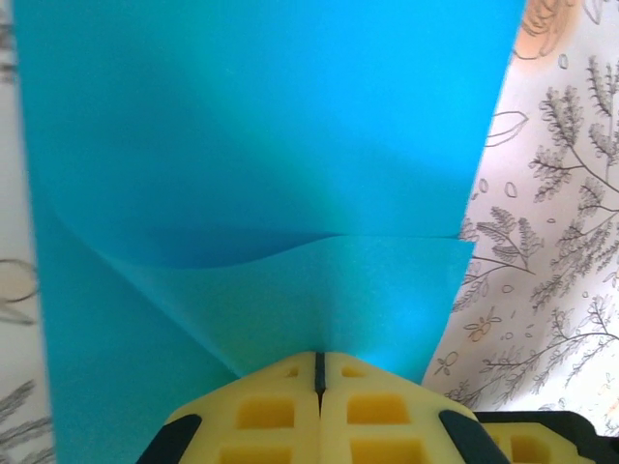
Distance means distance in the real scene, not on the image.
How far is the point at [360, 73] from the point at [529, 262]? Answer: My estimate is 9.5 cm.
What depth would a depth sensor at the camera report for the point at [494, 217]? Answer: Its depth is about 11.1 cm.
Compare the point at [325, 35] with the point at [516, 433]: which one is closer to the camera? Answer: The point at [325, 35] is closer to the camera.
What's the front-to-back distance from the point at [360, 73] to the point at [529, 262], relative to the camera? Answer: 5.5 cm.
